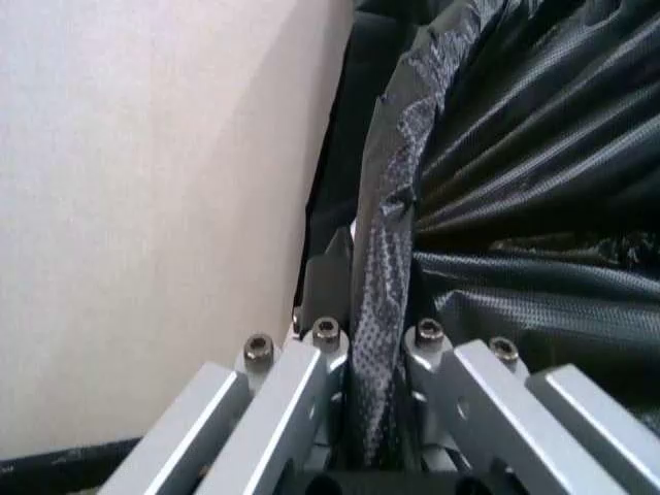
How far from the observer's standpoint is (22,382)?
0.323m

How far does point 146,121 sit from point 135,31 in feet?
0.164

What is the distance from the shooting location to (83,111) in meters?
0.255

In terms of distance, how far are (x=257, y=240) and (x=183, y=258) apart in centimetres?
7.3

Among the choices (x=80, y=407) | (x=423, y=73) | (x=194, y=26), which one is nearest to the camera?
(x=423, y=73)

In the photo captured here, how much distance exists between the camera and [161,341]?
1.163 feet

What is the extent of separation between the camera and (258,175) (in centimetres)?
31.9

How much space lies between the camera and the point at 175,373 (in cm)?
37.6

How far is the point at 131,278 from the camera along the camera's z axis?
1.041 ft

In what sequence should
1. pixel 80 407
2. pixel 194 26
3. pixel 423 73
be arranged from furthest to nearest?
pixel 80 407, pixel 194 26, pixel 423 73

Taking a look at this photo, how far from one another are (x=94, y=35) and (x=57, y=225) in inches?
4.88

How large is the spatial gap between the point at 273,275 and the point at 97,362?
0.629 feet

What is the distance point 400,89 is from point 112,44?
0.771ft

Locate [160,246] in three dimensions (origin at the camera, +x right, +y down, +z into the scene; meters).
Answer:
(-0.159, -0.002, 0.315)

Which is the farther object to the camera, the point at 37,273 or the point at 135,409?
the point at 135,409

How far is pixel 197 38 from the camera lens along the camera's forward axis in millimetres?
261

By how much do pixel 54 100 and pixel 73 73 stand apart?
0.072 feet

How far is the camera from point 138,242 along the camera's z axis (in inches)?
12.07

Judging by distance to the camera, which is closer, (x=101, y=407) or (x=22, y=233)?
(x=22, y=233)

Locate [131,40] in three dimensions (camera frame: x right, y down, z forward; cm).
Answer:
(-14.8, -11.8, 24.8)

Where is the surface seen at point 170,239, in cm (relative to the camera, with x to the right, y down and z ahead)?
(-14.9, -0.7, 31.5)

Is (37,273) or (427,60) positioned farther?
(37,273)

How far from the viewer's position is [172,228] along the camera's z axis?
0.312 meters
